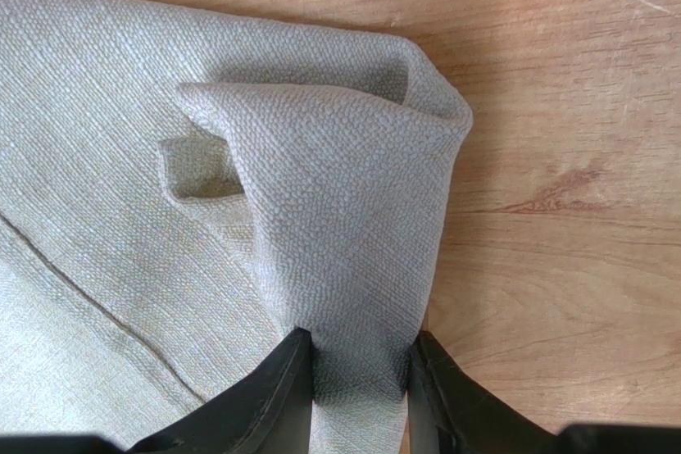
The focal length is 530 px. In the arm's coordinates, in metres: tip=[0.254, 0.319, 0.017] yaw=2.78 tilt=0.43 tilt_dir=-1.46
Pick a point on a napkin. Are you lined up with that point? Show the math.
Napkin: pixel (357, 236)
Where the gripper would land: (355, 344)
Error right in the picture: about 0.004 m
Error up in the picture: about 0.039 m
Picture right, in the arm's axes = (cos(yaw), sin(yaw)) = (cos(2.78), sin(2.78)) = (-0.935, 0.354)
Picture up, in the arm's axes = (-sin(yaw), cos(yaw)) = (-0.354, -0.935)
Move = error right * picture right + error up * picture up = 0.004 * (-0.935, 0.354) + 0.039 * (-0.354, -0.935) = (-0.018, -0.035) m
Target = tip + move = (0.254, 0.319) + (-0.018, -0.035) = (0.236, 0.284) m
Distance to move = sqrt((-0.018)^2 + (-0.035)^2) = 0.039 m
Lined up (within 0.02 m)? 0.039 >= 0.02, so no
